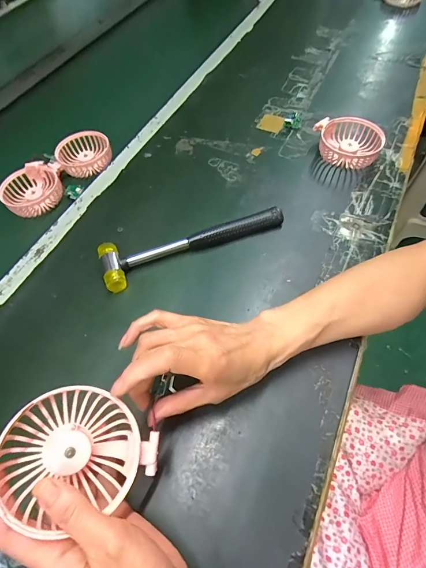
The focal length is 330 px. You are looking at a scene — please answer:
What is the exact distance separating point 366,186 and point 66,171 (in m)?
0.473

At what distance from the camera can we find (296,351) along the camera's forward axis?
0.311 metres

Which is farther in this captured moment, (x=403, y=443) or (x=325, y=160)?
(x=325, y=160)

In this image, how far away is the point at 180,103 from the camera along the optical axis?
0.591 meters

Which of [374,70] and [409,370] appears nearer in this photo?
[374,70]

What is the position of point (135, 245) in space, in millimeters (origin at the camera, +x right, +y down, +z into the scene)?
(-105, -53, 441)

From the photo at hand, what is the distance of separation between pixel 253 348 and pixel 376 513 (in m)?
0.248

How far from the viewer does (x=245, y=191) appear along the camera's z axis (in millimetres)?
472

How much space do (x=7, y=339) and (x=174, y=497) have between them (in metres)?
0.252

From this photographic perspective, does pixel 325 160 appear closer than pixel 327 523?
No

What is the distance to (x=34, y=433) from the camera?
234mm

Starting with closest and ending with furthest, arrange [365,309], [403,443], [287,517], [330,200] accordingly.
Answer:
[287,517] < [365,309] < [403,443] < [330,200]

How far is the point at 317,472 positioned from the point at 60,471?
8.36 inches

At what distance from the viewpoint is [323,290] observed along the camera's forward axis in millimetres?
335

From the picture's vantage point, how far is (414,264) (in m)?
0.332

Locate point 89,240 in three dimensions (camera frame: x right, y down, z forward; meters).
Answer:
(-0.166, -0.059, 0.439)

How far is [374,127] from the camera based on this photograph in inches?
19.26

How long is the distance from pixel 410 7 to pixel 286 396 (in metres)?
0.986

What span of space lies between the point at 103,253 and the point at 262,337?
0.756ft

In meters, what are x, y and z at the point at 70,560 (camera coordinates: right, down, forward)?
(-0.086, 0.167, 0.196)

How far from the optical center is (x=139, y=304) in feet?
1.276

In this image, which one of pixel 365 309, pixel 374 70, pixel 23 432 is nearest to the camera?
pixel 23 432

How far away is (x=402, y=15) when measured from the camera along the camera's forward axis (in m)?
0.772
